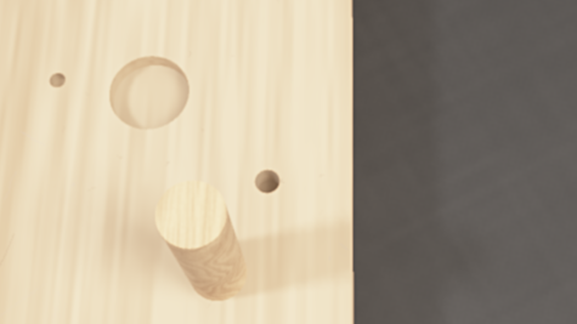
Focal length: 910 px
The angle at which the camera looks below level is 68 degrees.
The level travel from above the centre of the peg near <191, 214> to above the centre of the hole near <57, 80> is 7.2 centimetres.
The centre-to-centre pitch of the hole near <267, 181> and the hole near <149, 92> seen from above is 4.2 centimetres.
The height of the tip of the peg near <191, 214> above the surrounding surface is 4.8 centimetres.
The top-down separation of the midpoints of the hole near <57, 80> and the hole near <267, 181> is 6.6 centimetres.
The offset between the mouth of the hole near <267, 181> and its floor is 0.8 centimetres.
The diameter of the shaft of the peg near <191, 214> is 1.5 centimetres.
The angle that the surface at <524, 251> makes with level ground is 0 degrees.
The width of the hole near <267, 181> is 0.7 centimetres.
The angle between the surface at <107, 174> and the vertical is 90 degrees.
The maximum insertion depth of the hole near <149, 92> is 0.5 centimetres.
